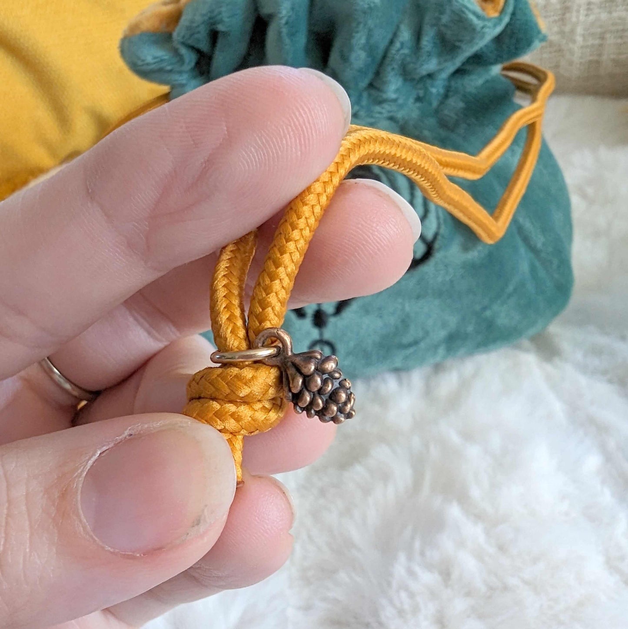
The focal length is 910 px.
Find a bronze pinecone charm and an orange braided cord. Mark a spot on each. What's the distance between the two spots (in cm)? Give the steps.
Bronze pinecone charm: pixel (318, 387), depth: about 9.7 cm
Orange braided cord: pixel (297, 229), depth: about 10.7 cm
Difference in the image plane: about 1.8 cm
Depth difference = 10.7 - 9.7 = 1.0 cm
Straight-line distance = sqrt(difference in the image plane^2 + depth difference^2) = sqrt(1.8^2 + 1.0^2) = 2.1 cm
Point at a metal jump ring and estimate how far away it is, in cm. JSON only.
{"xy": [245, 355], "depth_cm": 10.1}
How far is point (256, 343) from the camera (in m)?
0.104
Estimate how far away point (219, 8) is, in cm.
14.5
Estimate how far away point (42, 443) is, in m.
0.100
